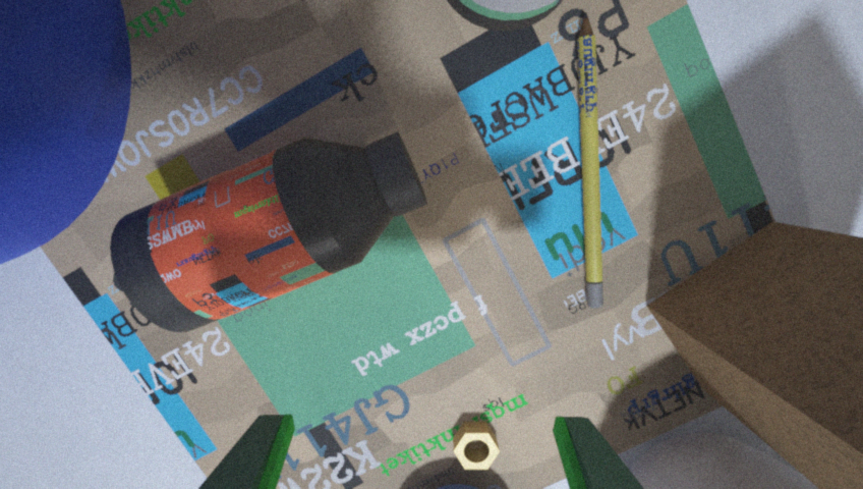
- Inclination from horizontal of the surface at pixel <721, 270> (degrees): 90
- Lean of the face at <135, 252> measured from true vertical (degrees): 68
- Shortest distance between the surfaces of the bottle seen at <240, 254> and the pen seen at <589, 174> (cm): 7.1
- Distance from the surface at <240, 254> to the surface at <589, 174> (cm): 14.4
